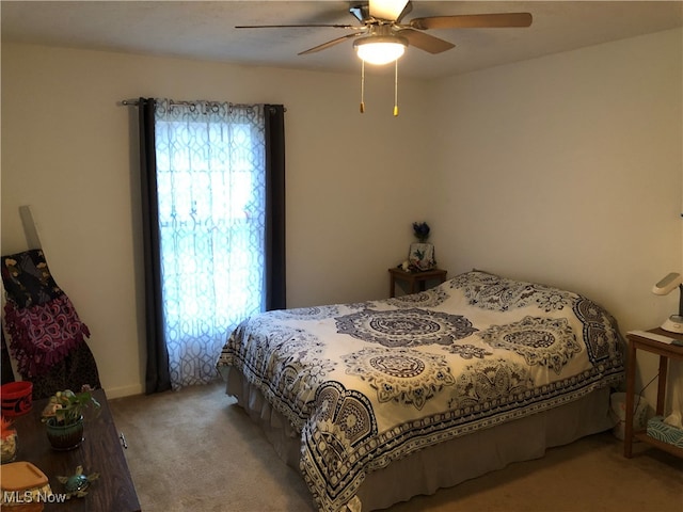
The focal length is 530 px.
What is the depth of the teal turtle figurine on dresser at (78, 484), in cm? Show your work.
Endpoints: (64, 493), (99, 474)
Actual size ~ 14.5 cm
Apparent size = sqrt((99 - 64)**2 + (493 - 474)**2) = 40 px
Distance from the camera = focal length * actual size / apparent size = 530 * 14.5 / 40 = 192.1 cm
